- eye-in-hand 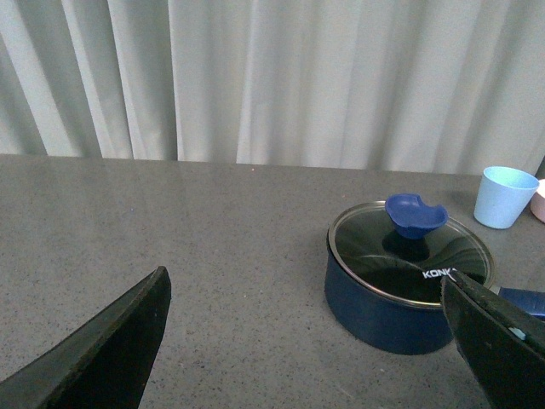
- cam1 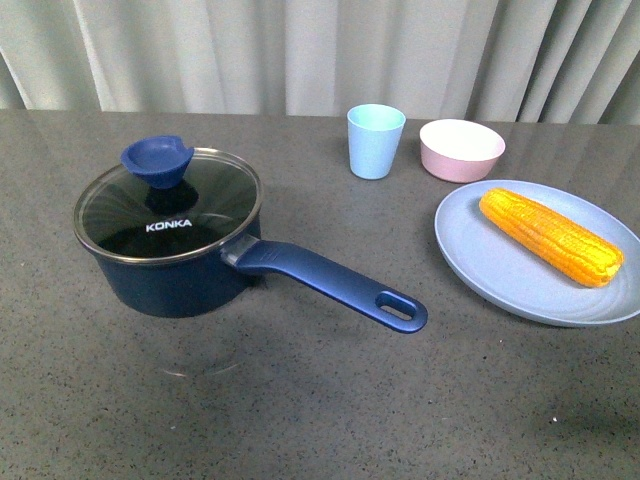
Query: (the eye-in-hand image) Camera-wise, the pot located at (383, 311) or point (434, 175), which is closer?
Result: Looks like the pot located at (383, 311).
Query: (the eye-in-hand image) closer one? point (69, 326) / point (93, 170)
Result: Point (69, 326).
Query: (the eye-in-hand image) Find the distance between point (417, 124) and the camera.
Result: 65.5 cm.
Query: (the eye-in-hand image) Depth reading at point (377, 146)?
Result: It's 71.1 cm away.
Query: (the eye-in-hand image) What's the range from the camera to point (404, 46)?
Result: It's 60.2 cm away.
